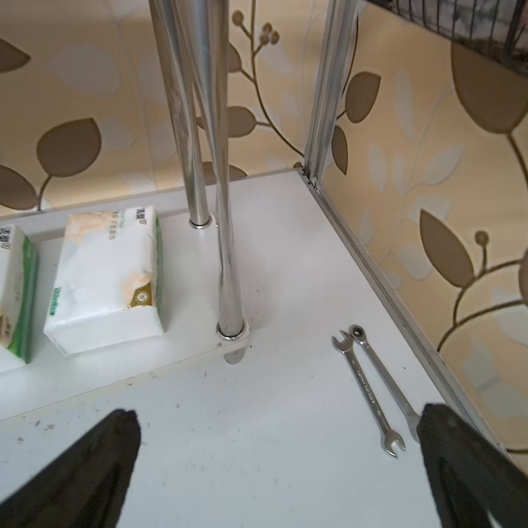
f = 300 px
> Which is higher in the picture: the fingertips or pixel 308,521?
the fingertips
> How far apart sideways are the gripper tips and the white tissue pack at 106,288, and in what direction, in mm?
left: 153
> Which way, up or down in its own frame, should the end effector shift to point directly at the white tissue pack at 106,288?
down
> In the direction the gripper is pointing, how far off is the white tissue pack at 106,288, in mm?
166
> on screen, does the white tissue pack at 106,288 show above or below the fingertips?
above
